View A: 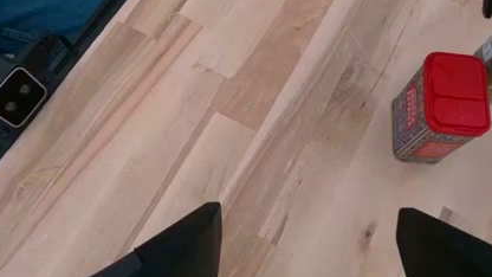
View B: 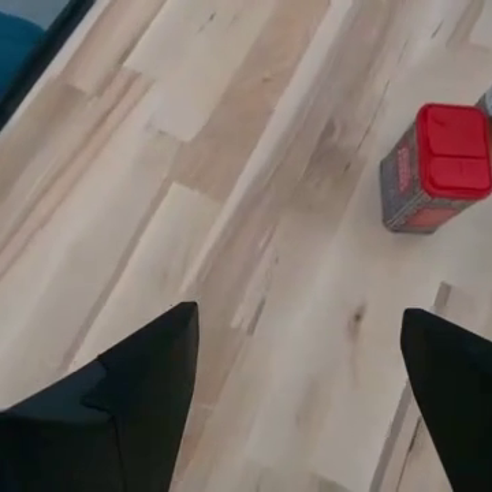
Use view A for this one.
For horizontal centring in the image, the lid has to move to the left.
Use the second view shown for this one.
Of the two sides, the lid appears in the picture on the right.
